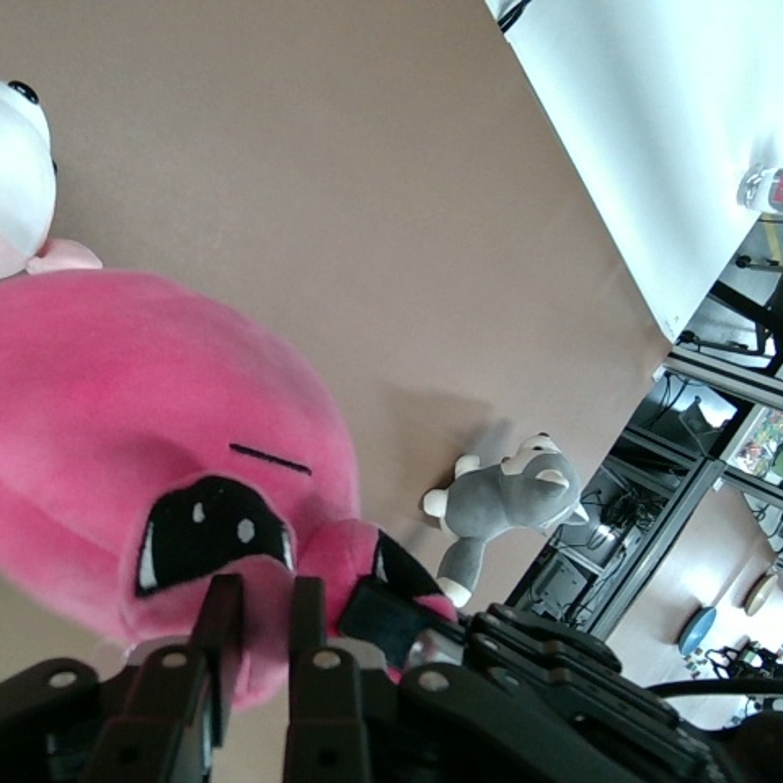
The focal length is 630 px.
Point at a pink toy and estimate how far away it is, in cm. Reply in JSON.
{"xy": [126, 444], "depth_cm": 19.1}
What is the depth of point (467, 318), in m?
0.811
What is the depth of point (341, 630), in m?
0.226
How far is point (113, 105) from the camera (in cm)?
47.8
